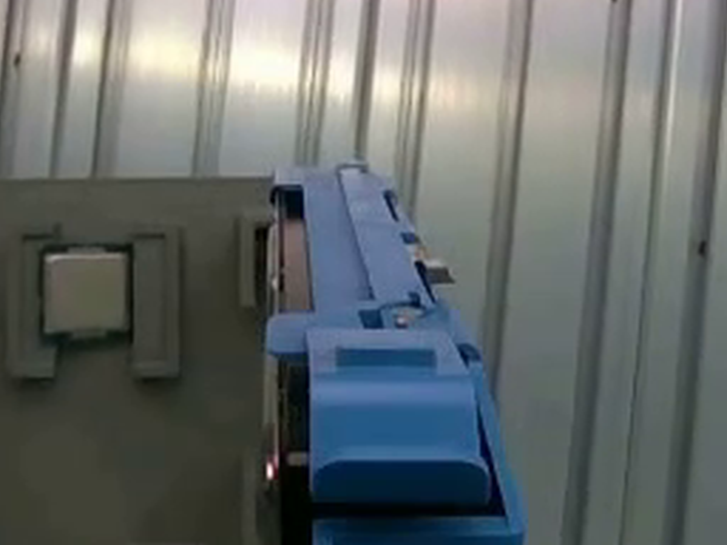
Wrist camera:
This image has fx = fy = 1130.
As for the point at (x=75, y=24) and the point at (x=424, y=322), the farther away is the point at (x=75, y=24).
The point at (x=663, y=390) lies at a distance from the point at (x=75, y=24) of about 27.6 centimetres.
The depth at the point at (x=313, y=498) is 11.0 centimetres.
The z-distance from the camera to the point at (x=46, y=194) is 43.0 centimetres.
